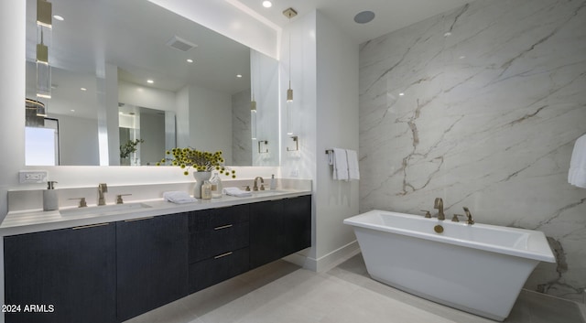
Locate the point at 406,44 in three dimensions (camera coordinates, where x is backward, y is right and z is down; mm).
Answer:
(-2945, 1410, -1461)

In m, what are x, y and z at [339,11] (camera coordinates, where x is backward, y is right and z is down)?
(-2.62, 0.51, -1.67)

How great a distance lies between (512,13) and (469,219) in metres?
2.04

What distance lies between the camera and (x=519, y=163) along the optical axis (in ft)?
7.38

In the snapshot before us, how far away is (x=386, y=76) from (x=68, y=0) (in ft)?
10.3

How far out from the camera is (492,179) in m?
2.38

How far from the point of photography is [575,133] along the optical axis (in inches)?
79.7

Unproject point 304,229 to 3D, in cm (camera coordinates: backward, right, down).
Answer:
(-254, 12, 73)

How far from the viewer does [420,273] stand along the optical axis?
80.5 inches

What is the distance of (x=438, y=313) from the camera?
1846 mm

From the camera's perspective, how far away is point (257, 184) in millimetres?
2701

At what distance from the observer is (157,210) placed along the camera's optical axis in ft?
4.91

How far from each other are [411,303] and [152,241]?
2.06 meters

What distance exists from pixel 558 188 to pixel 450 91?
4.24ft

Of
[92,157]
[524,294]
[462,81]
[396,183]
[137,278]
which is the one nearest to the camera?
[137,278]

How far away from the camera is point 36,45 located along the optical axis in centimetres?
151

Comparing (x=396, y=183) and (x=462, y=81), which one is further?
(x=396, y=183)

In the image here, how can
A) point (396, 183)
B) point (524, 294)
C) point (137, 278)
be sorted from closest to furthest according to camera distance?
point (137, 278)
point (524, 294)
point (396, 183)

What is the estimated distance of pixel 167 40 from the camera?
2125 millimetres

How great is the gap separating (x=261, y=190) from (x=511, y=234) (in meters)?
2.40

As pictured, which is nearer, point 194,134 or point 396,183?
point 194,134

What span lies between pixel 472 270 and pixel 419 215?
105cm

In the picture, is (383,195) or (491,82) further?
(383,195)
